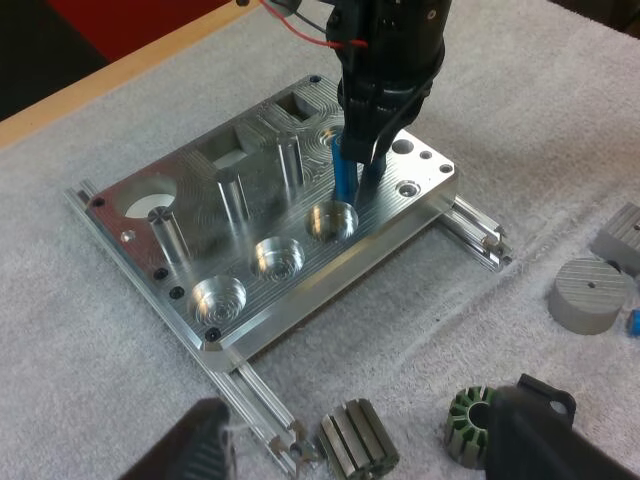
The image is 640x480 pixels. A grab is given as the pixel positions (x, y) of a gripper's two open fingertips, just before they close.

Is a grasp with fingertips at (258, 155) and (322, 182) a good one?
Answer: Yes

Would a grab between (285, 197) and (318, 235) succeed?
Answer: No

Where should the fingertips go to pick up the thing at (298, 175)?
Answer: [[267, 172], [316, 164]]

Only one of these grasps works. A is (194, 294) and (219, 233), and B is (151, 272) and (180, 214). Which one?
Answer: B

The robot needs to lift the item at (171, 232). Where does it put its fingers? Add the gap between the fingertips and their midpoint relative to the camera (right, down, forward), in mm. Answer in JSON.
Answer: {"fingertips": [[146, 253], [198, 232]], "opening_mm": 39, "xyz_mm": [-115, -6, 435]}

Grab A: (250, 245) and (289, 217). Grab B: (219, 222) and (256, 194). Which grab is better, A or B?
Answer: B

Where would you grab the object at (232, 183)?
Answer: [[209, 211], [259, 198]]

